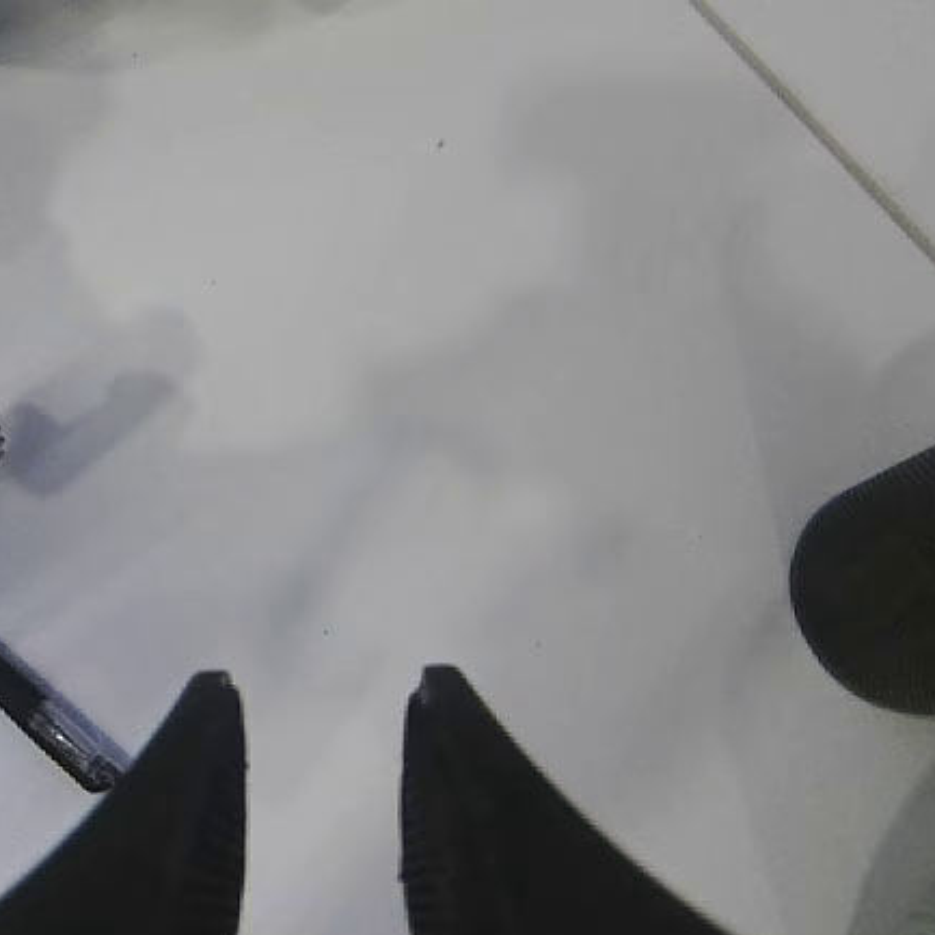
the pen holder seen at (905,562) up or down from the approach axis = down
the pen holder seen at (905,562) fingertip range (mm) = 224
